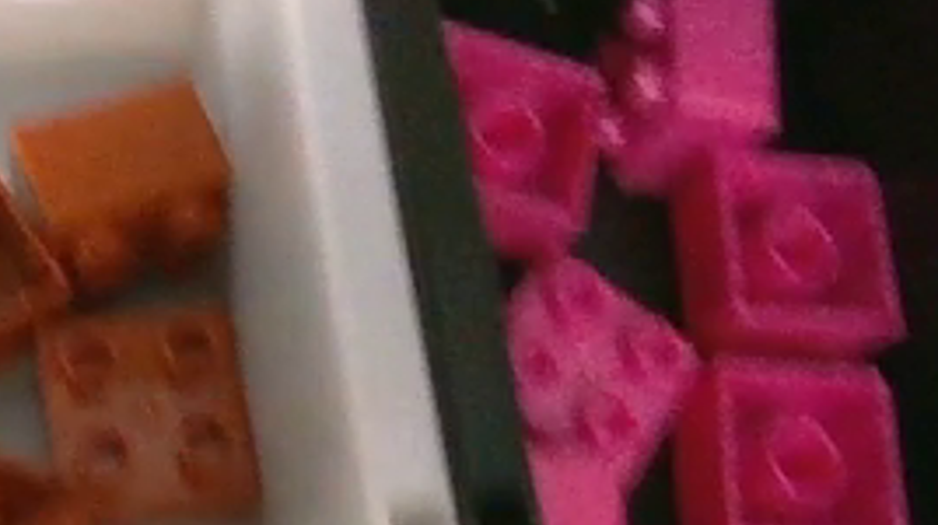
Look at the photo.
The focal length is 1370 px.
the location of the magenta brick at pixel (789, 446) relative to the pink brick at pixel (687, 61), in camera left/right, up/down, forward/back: 1 in right, 3 in down and 0 in back
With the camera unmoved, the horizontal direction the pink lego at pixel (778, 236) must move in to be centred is left.
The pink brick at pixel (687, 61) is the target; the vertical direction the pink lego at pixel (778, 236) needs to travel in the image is up.
